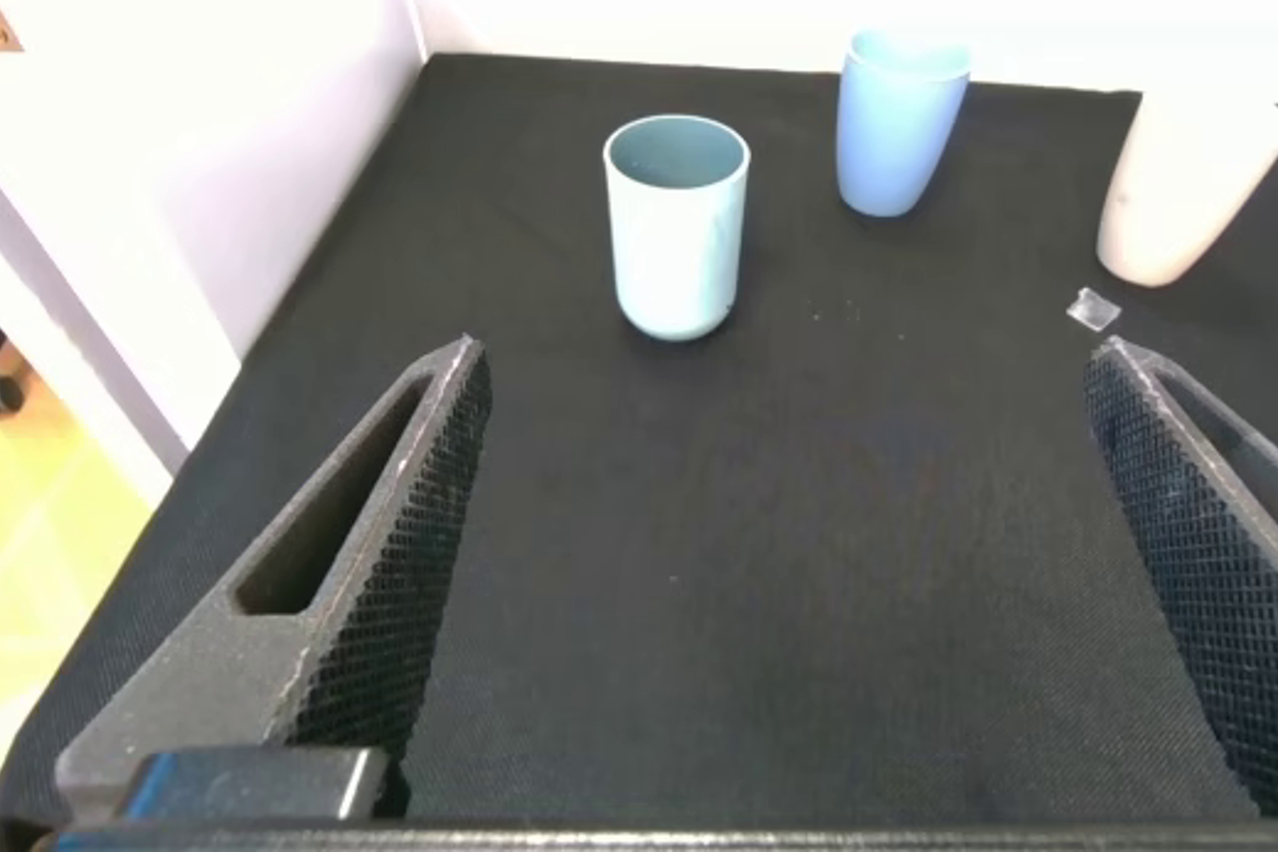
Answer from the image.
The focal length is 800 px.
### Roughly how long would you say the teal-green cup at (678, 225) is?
around 117 mm

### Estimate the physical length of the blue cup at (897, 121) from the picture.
around 113 mm

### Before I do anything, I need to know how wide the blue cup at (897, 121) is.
around 70 mm

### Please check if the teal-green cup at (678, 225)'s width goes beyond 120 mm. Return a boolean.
false

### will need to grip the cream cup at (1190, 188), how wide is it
around 69 mm

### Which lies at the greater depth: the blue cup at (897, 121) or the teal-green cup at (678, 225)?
the blue cup

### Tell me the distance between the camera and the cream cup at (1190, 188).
around 433 mm

